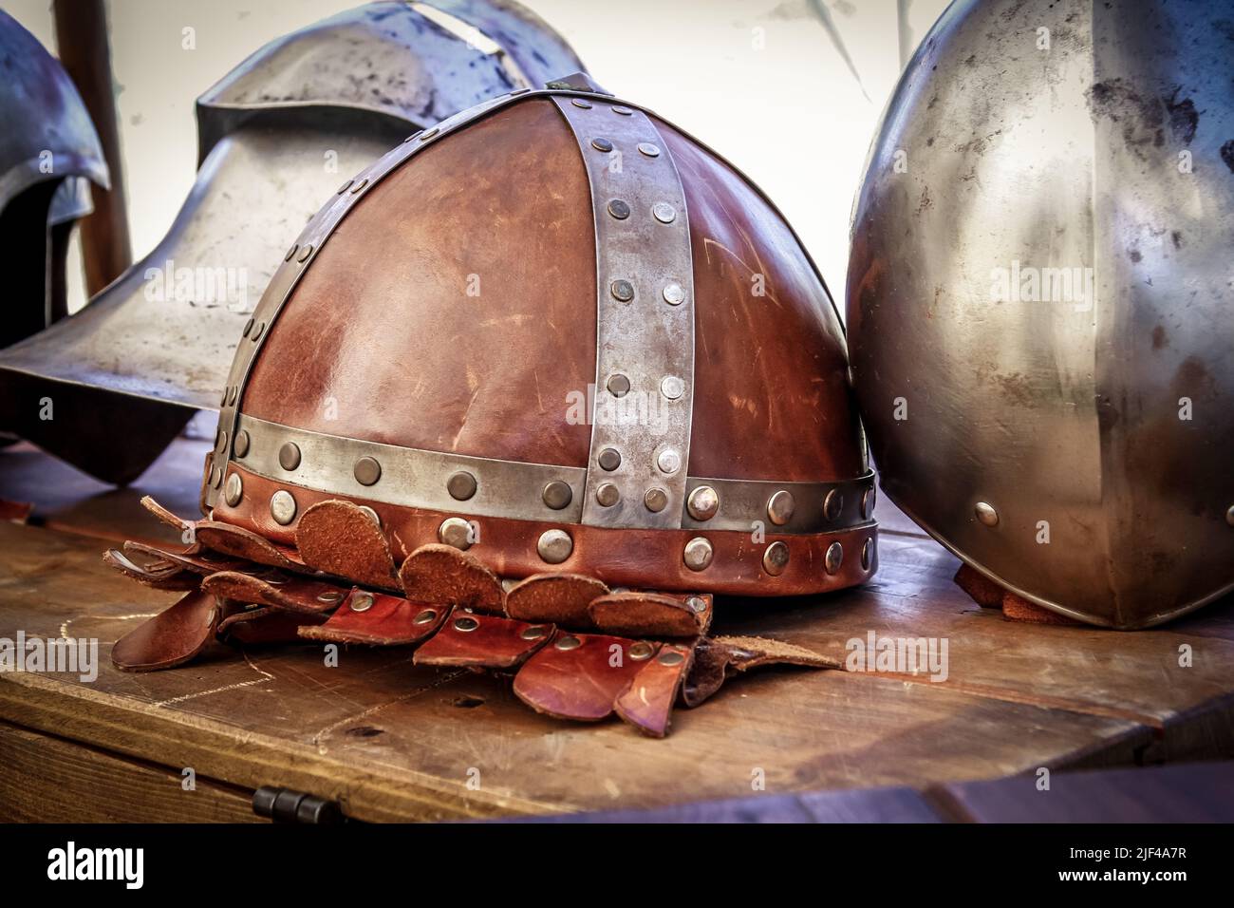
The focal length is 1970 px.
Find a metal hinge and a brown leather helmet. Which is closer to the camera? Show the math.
Metal hinge: at (295, 806), depth ≈ 60.2 cm
Brown leather helmet: at (529, 416), depth ≈ 67.7 cm
Comparison: 60.2 < 67.7
Closer to the camera: metal hinge
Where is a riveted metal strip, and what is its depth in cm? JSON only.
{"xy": [636, 320], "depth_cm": 68.9}
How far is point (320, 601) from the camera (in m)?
0.686
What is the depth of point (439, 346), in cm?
69.0
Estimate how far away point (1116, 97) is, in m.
0.691
